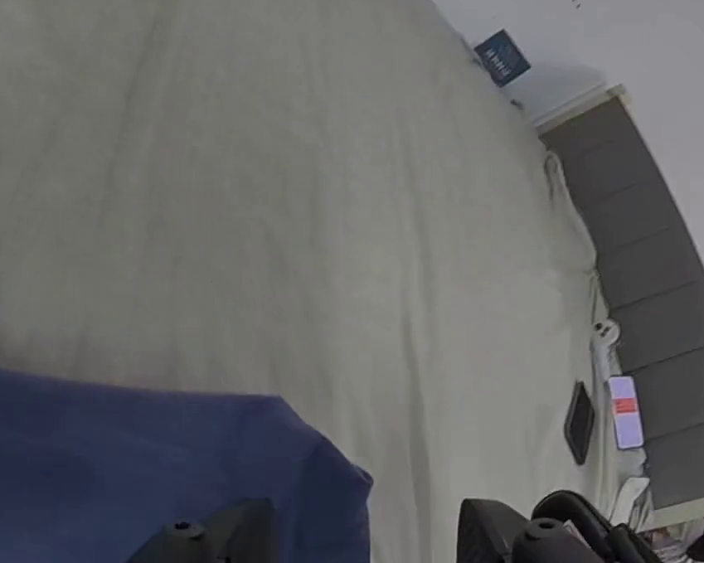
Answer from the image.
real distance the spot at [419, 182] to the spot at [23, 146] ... 16.2 inches.
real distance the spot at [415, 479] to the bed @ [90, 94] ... 13.6 inches.
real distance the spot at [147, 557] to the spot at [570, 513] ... 8.8 inches.
